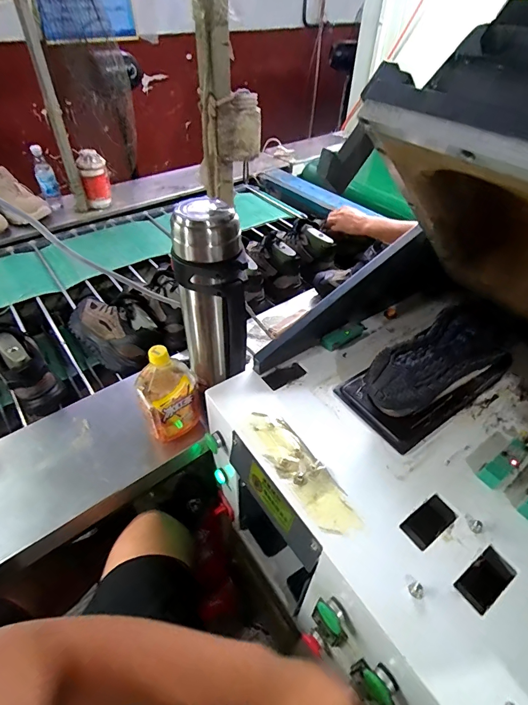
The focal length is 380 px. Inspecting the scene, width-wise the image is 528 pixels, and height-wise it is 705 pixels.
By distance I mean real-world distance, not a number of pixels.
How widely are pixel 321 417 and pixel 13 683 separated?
17.74 inches

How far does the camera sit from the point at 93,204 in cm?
157.0

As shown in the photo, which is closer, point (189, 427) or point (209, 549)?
point (189, 427)

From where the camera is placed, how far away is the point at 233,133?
0.603 meters

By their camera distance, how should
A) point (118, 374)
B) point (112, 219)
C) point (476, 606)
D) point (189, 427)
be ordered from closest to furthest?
point (476, 606) < point (189, 427) < point (118, 374) < point (112, 219)

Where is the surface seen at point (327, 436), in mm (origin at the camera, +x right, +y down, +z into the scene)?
(97, 129, 582)

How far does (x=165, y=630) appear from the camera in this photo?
37.4 centimetres

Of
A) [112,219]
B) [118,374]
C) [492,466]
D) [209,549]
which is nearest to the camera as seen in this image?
[492,466]

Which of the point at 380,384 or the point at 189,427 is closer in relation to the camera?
the point at 380,384

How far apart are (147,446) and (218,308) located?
1.005ft

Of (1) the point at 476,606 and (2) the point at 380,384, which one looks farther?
(2) the point at 380,384

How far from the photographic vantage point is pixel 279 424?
602 millimetres

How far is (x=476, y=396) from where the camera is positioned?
64.4cm

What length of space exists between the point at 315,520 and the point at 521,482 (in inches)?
11.94

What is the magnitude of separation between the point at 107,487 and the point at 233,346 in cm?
33.8

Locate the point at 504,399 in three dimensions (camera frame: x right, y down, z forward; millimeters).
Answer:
(410, 80, 648)

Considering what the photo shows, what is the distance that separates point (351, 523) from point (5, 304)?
3.887 ft

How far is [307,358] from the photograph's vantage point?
2.341 ft

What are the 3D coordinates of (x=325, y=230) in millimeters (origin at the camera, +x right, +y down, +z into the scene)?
(199, -397, 1235)

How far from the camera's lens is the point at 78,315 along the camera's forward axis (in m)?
1.021

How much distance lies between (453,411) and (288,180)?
179.1 cm

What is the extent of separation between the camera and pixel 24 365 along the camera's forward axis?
76.8 cm

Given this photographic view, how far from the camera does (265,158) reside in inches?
77.23
